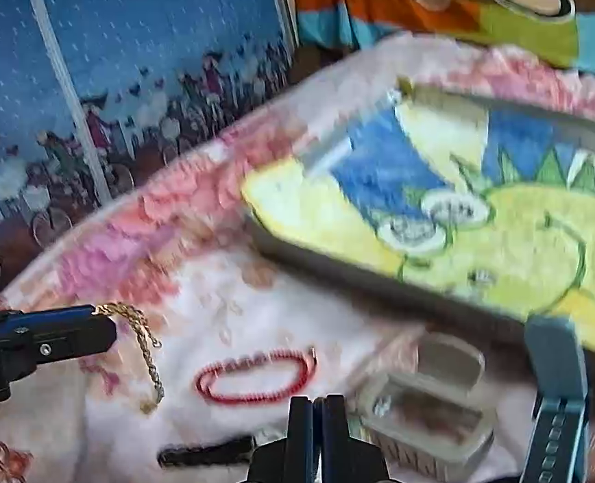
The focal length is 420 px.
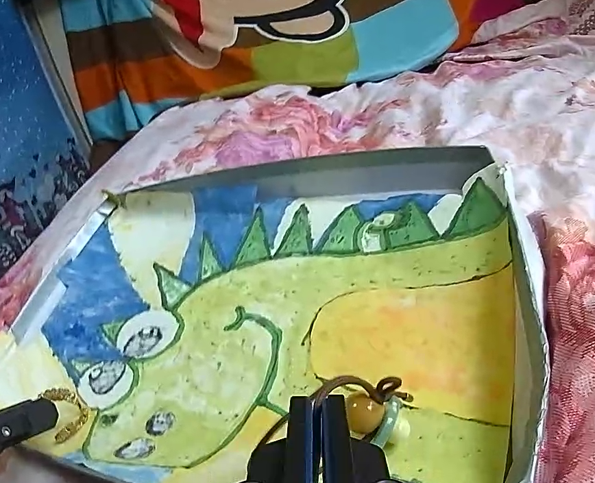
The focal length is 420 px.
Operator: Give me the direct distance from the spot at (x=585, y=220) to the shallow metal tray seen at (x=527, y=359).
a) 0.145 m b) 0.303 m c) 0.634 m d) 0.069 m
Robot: a
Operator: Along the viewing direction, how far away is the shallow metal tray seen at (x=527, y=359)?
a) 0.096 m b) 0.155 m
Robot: b
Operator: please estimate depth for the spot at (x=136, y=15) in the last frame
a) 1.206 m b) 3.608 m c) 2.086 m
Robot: a
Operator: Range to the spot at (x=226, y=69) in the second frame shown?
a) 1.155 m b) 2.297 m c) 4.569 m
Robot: a
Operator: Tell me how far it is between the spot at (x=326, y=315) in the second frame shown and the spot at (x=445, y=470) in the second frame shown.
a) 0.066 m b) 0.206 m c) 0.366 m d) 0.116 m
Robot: d
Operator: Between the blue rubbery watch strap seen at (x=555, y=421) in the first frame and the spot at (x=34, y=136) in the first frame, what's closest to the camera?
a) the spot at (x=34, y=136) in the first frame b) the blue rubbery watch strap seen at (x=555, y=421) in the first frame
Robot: b
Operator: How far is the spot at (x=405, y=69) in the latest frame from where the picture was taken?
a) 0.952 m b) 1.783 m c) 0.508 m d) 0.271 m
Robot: a
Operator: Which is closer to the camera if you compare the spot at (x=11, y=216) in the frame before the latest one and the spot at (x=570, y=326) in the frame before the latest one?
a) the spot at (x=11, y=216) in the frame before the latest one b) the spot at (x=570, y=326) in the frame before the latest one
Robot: b
